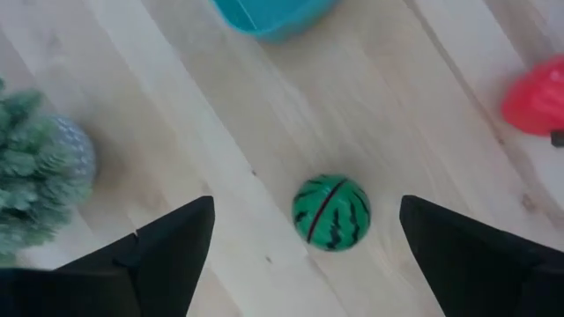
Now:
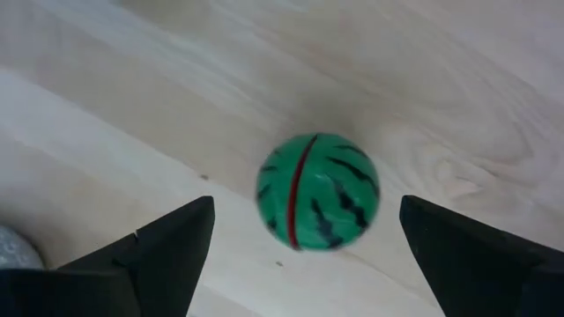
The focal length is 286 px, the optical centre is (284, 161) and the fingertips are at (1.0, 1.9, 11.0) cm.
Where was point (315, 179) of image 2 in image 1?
[338, 202]
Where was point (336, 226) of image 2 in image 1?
[341, 231]
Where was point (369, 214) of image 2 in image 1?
[360, 233]
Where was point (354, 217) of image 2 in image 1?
[354, 230]
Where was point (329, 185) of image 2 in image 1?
[346, 207]
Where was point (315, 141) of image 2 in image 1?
[347, 181]
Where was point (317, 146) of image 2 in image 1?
[347, 183]
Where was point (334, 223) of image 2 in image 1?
[341, 228]
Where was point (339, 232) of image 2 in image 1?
[341, 235]
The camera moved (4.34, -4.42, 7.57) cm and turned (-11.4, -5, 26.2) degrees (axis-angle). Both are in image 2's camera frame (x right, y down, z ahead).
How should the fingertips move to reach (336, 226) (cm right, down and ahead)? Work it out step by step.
In image 1: (341, 231)
Lens distortion: small
Corrected for the turn = (341, 231) rotated by (11.4, 5, -26.2) degrees = (378, 138)
Shift in y = 138 - 226 = -88 px
Pixels from centre = 138 - 161 = -23 px
Depth = (focal length * move down - pixels from centre * move ahead) / shift = (286 * (-4.42) - (-23) * 7.57) / (-88) = (-1264.12 - (-174.11)) / (-88) = -1090.01 / (-88) = 12.4 cm
Right of the camera = (x - centre x) * depth / focal length = (336 - 284) * 12.4 / 286 = 2.3 cm
Down from the camera = (y - centre y) * depth / focal length = (226 - 161) * 12.4 / 286 = 2.8 cm
From the fingertips = (right, down, depth) - fingertips = (2.3, 2.8, 12.4) - (1.0, 1.9, 11.0) = (1.3, 0.9, 1.4) cm
Would closing now pinch that exact spot? maybe
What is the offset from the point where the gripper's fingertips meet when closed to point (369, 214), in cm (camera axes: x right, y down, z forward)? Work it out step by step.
In image 1: (360, 233)
Lens distortion: small
Corrected for the turn = (360, 233) rotated by (11.4, 5, -26.2) degrees = (397, 131)
Shift in y = 131 - 214 = -83 px
Pixels from centre = 131 - 161 = -30 px
Depth = (focal length * move down - pixels from centre * move ahead) / shift = (286 * (-4.42) - (-30) * 7.57) / (-83) = (-1264.12 - (-227.1)) / (-83) = -1037.02 / (-83) = 12.5 cm
Right of the camera = (x - centre x) * depth / focal length = (369 - 284) * 12.5 / 286 = 3.7 cm
Down from the camera = (y - centre y) * depth / focal length = (214 - 161) * 12.5 / 286 = 2.3 cm
From the fingertips = (right, down, depth) - fingertips = (3.7, 2.3, 12.5) - (1.0, 1.9, 11.0) = (2.7, 0.4, 1.5) cm
Would closing now pinch that exact spot? maybe
